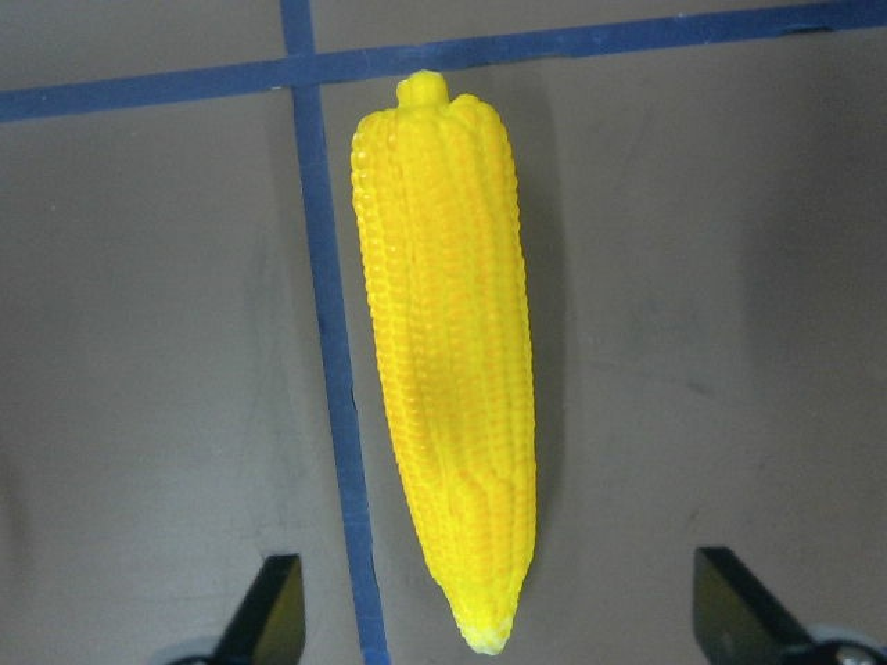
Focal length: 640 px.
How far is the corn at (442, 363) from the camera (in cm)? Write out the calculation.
Physical size ≈ 4.6 cm
Opposite edges: (378, 369), (530, 355)
Size in pixels = √((530 − 378)² + (369 − 355)²) = 153 px
Depth = focal length × physical size ÷ size in pixels = 640 × 4.6 ÷ 153 = 19.2 cm
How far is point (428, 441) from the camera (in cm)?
19.0
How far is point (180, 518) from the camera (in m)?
0.236
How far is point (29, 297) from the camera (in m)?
0.226
